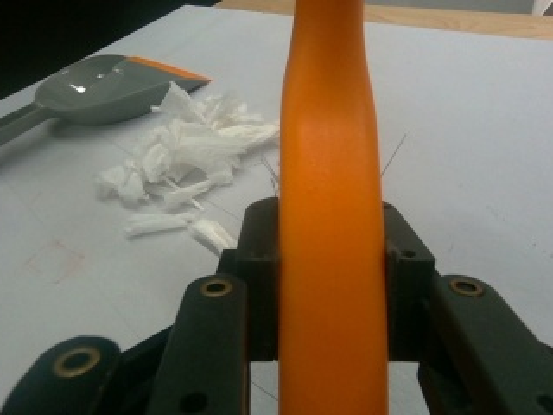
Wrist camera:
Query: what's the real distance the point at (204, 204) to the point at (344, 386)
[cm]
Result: About 21.3 cm, straight-line.
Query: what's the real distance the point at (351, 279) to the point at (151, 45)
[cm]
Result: About 55.4 cm, straight-line.
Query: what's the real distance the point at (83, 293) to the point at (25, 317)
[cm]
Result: About 3.8 cm, straight-line.
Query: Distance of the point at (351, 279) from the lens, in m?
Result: Depth: 0.076 m.
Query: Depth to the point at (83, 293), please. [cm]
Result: 23.9 cm or so.
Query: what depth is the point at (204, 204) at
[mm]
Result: Its depth is about 271 mm.
